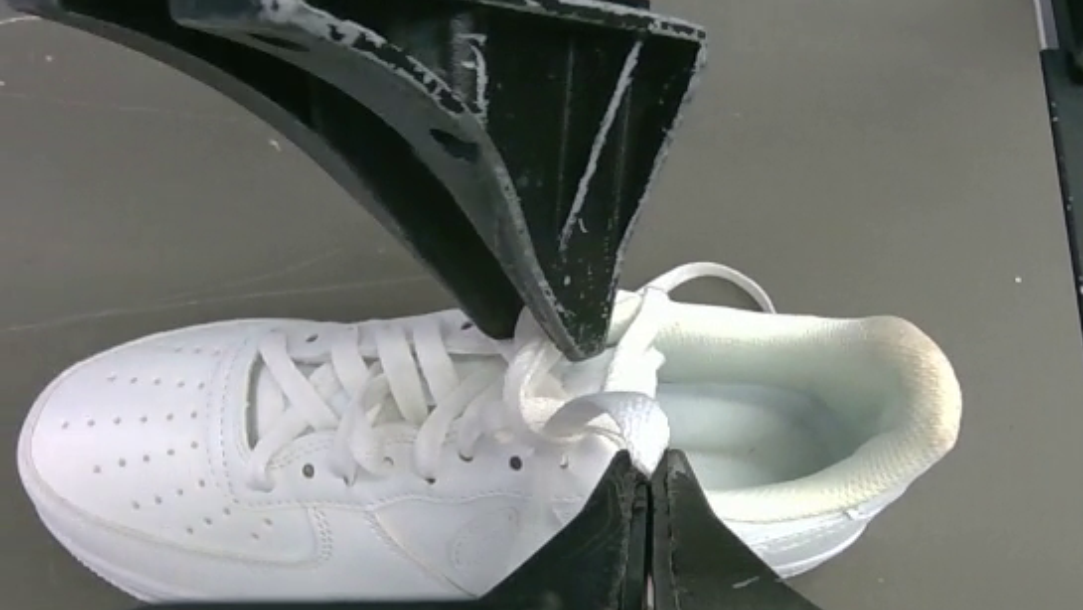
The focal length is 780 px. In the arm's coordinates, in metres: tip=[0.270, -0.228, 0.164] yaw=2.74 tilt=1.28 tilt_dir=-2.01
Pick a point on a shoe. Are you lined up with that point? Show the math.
Shoe: pixel (245, 459)
Going straight down, the gripper lands at: (611, 585)
Error right in the picture ≈ -0.108 m
Error up in the picture ≈ 0.022 m
Picture right, in the arm's axes = (cos(yaw), sin(yaw)) = (cos(2.74), sin(2.74)) = (-0.920, 0.391)
Picture up, in the arm's axes = (-sin(yaw), cos(yaw)) = (-0.391, -0.920)
Move = error right × picture right + error up × picture up = -0.108 × (-0.920, 0.391) + 0.022 × (-0.391, -0.920) = (0.091, -0.062) m
Goal = tip + move = (0.270, -0.228) + (0.091, -0.062) = (0.361, -0.290) m
Distance to move = √(0.091² + (-0.062)²) = 0.110 m
Lined up (within 0.02 m)? 0.110 ≥ 0.02, so no
